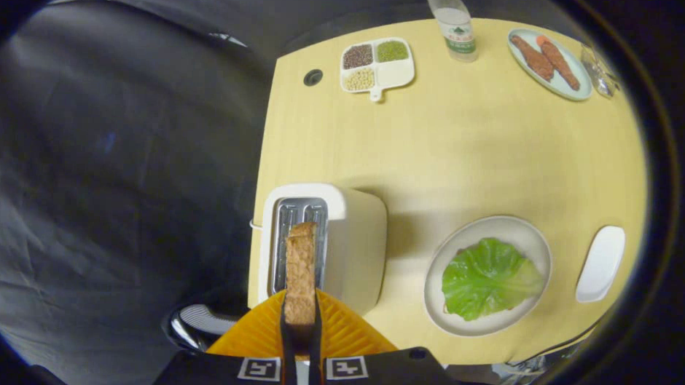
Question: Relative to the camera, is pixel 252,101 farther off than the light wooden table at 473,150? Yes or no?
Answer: yes

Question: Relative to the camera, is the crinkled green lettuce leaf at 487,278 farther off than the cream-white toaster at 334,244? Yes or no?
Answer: yes

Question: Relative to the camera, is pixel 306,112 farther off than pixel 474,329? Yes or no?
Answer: yes

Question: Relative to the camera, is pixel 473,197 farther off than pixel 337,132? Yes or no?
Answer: no

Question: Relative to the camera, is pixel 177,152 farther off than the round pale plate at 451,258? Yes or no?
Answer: yes

